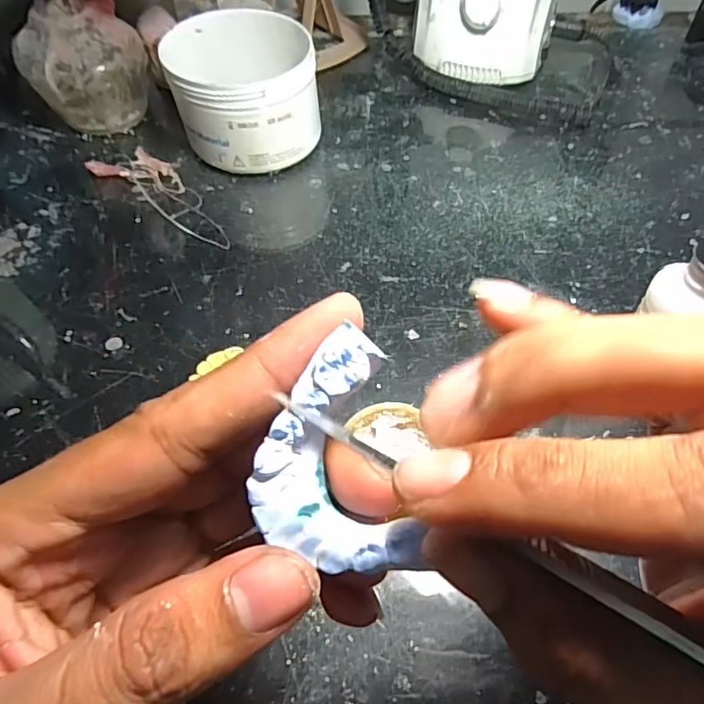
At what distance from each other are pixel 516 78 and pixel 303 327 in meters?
0.392

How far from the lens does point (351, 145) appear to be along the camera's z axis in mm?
400

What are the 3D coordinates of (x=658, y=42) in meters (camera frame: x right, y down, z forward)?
(0.281, -0.281, 0.479)

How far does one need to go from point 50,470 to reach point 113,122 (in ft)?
1.158

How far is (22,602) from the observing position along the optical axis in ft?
0.386

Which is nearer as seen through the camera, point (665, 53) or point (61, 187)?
point (61, 187)

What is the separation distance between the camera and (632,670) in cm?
8.1

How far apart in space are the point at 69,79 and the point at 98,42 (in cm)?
2.9

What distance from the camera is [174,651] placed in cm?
9.5

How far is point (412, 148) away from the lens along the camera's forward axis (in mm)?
398

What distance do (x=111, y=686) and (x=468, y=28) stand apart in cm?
45.3

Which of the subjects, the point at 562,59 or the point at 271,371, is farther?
the point at 562,59

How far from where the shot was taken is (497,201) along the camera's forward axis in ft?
1.193

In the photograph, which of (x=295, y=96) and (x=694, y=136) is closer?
(x=295, y=96)

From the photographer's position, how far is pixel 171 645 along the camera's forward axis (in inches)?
3.74

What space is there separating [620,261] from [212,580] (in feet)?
1.033

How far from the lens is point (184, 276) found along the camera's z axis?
0.332 meters

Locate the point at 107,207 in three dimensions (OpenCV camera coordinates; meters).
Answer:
(-0.151, -0.089, 0.368)

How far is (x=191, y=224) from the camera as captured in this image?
0.354m

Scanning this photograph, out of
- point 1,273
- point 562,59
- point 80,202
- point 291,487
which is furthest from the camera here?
point 562,59

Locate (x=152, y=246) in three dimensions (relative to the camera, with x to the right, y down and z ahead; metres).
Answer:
(-0.118, -0.062, 0.347)

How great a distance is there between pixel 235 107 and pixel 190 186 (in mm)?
62

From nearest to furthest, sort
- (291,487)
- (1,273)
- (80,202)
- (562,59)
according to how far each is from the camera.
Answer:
1. (291,487)
2. (1,273)
3. (80,202)
4. (562,59)
